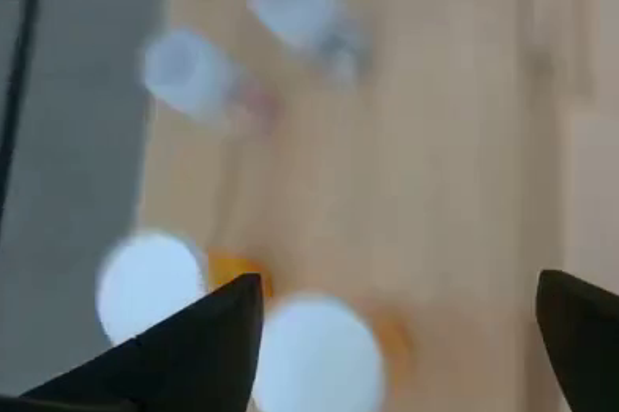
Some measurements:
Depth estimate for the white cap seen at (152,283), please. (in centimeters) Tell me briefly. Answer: It's 18.2 cm away.
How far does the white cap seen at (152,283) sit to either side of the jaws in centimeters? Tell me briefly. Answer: It comes to 8.2 cm left.
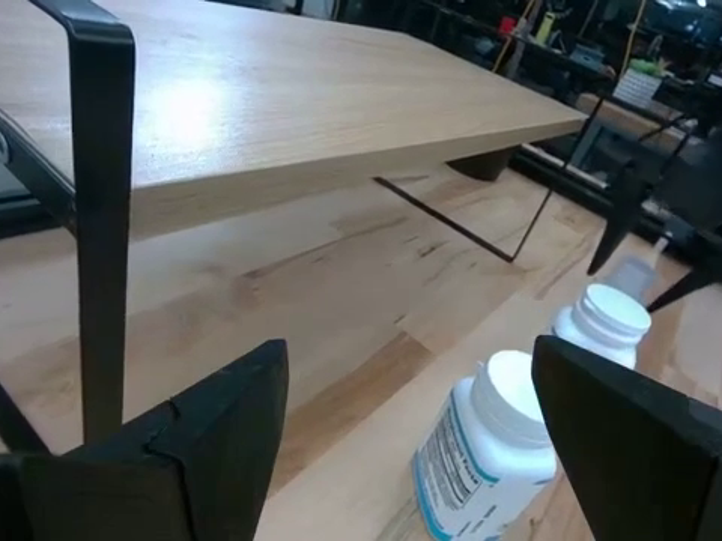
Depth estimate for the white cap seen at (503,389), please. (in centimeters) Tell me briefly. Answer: It's 18.8 cm away.
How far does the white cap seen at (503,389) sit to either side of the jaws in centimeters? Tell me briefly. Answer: It comes to 4.3 cm right.
